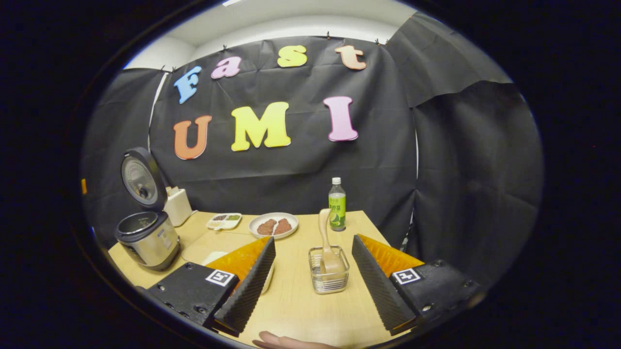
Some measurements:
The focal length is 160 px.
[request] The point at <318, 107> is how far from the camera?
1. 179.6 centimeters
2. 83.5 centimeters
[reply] 2. 83.5 centimeters
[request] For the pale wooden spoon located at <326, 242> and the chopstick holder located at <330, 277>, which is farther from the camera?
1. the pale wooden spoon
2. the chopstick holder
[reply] 1. the pale wooden spoon
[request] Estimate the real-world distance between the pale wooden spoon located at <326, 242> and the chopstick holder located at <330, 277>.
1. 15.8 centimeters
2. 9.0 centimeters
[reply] 2. 9.0 centimeters
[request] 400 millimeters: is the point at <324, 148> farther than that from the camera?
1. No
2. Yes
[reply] 2. Yes
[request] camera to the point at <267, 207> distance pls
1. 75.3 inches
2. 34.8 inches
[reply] 2. 34.8 inches
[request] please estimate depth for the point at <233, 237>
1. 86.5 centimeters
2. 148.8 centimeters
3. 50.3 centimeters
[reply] 3. 50.3 centimeters
